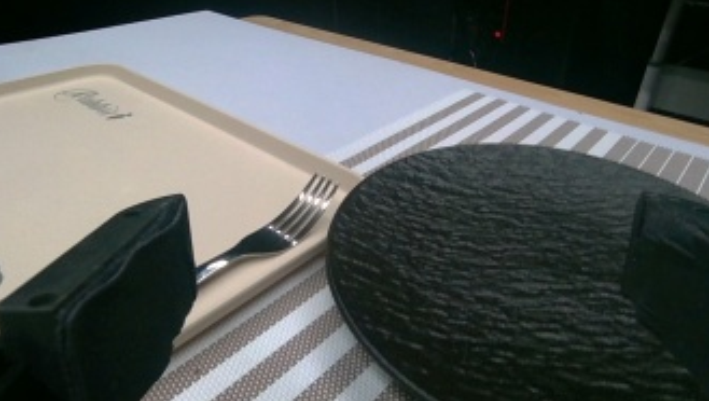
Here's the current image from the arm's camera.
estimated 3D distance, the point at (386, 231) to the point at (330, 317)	2.1 inches
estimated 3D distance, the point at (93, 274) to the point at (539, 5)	73.6 inches
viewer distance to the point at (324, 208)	10.7 inches
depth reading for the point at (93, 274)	2.6 inches
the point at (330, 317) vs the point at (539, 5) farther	the point at (539, 5)
